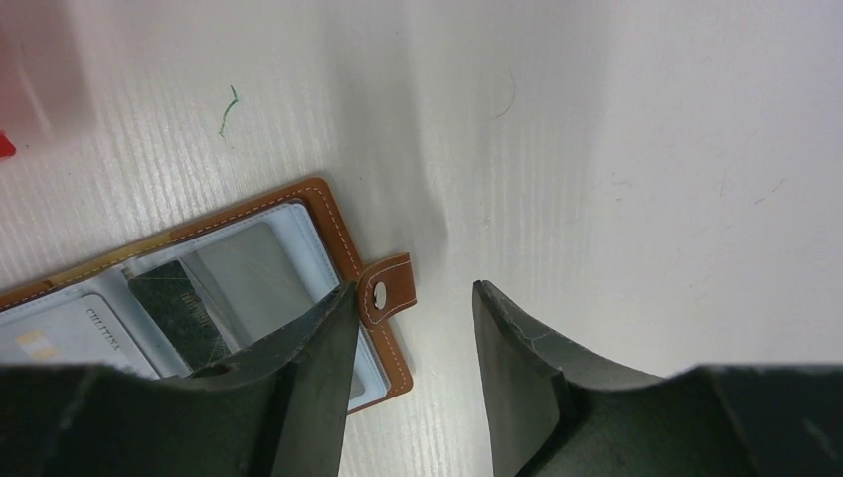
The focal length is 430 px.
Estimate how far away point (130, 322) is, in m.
0.152
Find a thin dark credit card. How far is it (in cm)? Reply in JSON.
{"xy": [162, 287], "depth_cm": 15.0}
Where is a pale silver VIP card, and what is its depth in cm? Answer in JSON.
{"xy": [75, 333], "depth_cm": 15.0}
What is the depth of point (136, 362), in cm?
15.7
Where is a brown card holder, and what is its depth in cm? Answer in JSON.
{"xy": [391, 272], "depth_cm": 16.3}
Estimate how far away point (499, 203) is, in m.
0.177
